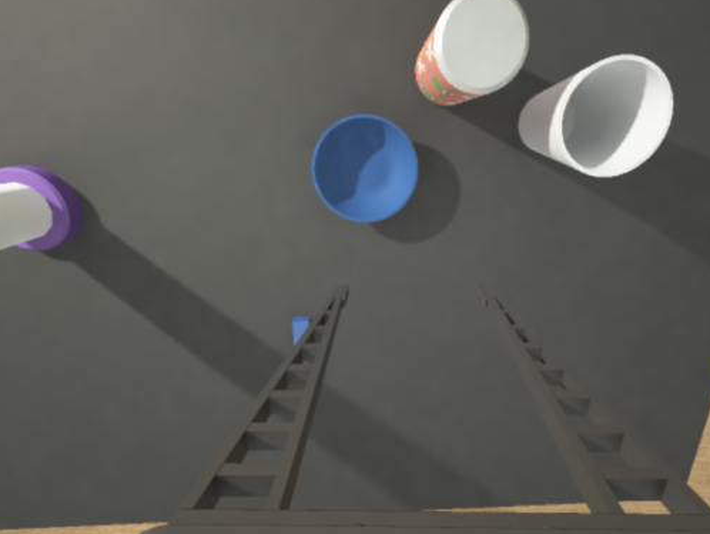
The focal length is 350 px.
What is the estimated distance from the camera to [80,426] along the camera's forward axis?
53.0 centimetres

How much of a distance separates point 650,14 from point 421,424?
1.786ft

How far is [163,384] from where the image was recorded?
1.632 feet

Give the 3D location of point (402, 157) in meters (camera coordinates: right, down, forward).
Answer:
(0.053, -0.116, 0.354)

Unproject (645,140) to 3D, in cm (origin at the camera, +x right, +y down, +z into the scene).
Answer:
(23.7, -10.3, 25.6)

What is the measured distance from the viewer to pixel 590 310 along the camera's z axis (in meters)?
0.421

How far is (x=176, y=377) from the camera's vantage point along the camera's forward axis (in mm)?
492

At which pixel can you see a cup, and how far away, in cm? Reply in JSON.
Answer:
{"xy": [600, 116], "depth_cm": 30.2}

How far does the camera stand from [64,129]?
1.248ft

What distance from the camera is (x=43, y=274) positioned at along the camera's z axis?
446 millimetres

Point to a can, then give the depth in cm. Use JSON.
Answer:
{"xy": [474, 47], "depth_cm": 22.1}

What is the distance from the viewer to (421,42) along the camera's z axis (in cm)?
32.4

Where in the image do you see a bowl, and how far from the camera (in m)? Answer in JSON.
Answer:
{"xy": [364, 167], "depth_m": 0.370}

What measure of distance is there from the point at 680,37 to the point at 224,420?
0.698 m

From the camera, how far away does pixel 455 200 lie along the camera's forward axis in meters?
0.381
